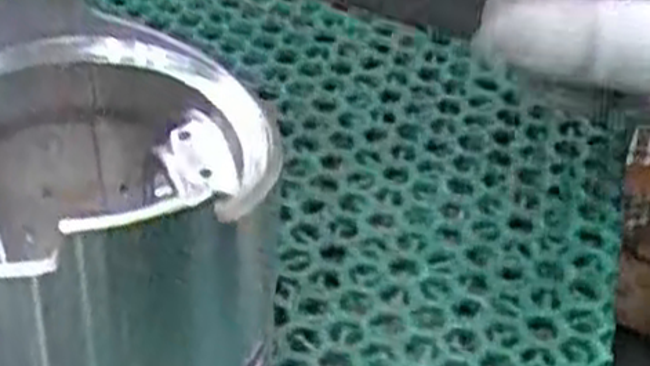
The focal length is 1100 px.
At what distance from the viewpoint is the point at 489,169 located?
0.36m

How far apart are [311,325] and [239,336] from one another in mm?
34

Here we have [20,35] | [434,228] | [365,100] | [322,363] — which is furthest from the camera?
[365,100]

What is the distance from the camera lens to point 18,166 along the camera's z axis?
0.27 metres

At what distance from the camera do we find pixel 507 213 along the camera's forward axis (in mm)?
344

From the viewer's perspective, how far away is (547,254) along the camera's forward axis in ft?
1.08

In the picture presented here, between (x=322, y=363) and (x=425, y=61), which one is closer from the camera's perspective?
(x=322, y=363)

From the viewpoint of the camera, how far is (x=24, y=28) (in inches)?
9.70

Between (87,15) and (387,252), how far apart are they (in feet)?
0.39

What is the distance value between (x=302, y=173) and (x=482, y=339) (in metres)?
0.08

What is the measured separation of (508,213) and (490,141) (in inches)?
1.27

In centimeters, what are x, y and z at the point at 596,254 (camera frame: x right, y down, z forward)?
(8.1, 2.2, 32.9)

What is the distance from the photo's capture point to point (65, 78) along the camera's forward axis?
0.26 meters

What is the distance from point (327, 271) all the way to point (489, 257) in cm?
4.9

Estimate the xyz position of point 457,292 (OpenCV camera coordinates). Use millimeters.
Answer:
(38, 31, 316)

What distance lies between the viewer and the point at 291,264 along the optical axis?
320mm

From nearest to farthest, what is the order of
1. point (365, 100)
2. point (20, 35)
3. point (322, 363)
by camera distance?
point (20, 35)
point (322, 363)
point (365, 100)

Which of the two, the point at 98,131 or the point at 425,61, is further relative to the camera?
the point at 425,61

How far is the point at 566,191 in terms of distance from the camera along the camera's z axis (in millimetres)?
352

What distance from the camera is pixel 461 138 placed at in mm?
369

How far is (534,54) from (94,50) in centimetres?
12.1

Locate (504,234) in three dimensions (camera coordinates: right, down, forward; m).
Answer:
(0.055, 0.016, 0.335)

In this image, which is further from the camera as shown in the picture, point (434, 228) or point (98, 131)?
point (434, 228)
